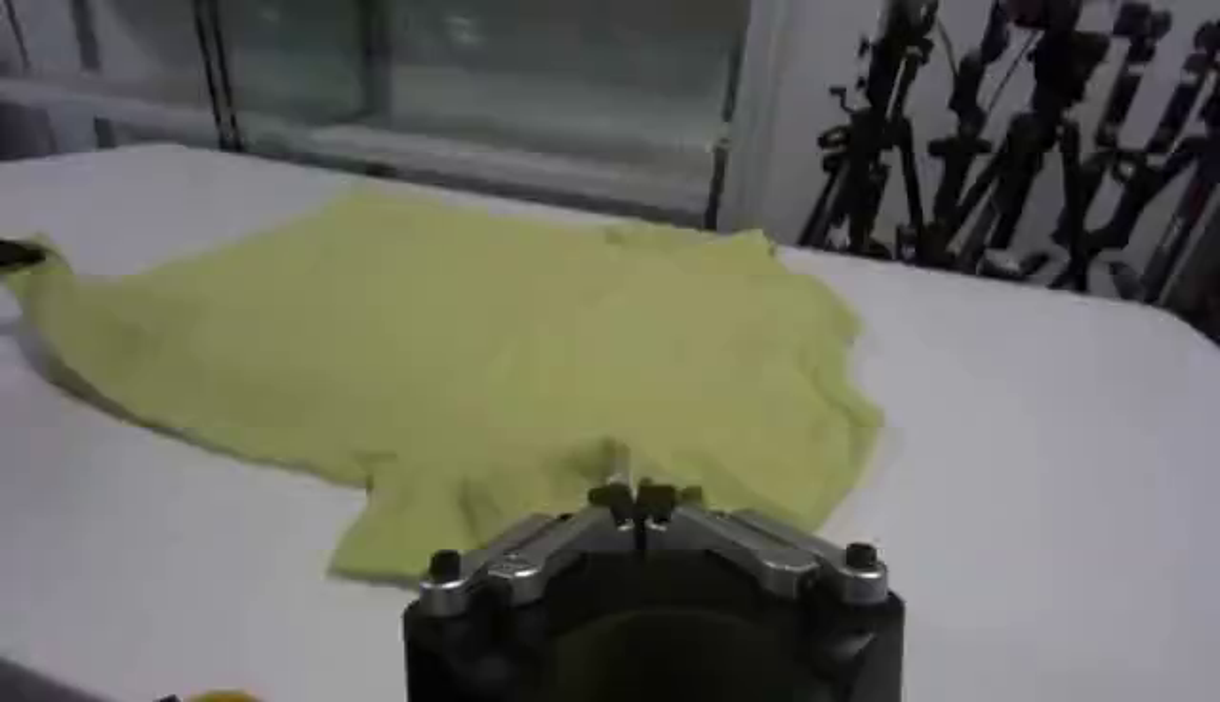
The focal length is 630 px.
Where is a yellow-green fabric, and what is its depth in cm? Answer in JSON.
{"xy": [464, 359], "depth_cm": 39.2}
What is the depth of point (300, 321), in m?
0.419
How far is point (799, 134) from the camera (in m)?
1.469
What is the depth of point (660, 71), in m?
1.381
